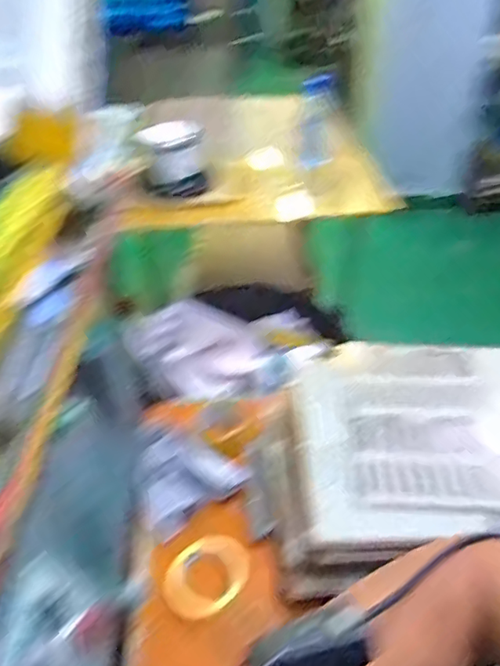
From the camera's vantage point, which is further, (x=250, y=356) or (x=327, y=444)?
(x=250, y=356)

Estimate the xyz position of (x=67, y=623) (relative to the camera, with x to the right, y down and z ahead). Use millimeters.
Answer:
(-184, 292, 535)

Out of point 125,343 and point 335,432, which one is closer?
point 335,432

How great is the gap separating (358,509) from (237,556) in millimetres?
185

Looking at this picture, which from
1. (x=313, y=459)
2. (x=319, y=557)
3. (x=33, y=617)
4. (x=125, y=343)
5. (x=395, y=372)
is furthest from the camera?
(x=125, y=343)

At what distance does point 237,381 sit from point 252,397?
0.155 ft

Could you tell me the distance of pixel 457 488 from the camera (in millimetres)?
697

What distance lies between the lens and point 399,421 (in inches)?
31.04

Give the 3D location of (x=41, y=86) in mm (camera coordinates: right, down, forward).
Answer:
(-666, -785, 1699)

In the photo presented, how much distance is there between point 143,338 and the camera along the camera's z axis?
1155 millimetres

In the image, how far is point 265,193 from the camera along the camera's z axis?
1705 millimetres

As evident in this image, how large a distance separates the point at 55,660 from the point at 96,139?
1273 millimetres

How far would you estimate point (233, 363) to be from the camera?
116.7cm

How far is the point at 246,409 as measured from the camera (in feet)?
3.463

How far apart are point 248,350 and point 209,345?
89 mm

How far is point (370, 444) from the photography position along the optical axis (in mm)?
760

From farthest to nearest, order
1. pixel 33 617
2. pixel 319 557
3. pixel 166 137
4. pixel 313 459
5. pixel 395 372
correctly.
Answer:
pixel 166 137 → pixel 395 372 → pixel 313 459 → pixel 319 557 → pixel 33 617

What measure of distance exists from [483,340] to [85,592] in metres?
2.282

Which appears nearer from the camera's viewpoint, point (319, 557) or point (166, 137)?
point (319, 557)

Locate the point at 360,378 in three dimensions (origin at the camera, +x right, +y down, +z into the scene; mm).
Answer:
(182, 76, 881)

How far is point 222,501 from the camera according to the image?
83.0 centimetres

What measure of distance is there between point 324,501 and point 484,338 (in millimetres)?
2040

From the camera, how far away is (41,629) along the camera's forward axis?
20.09 inches
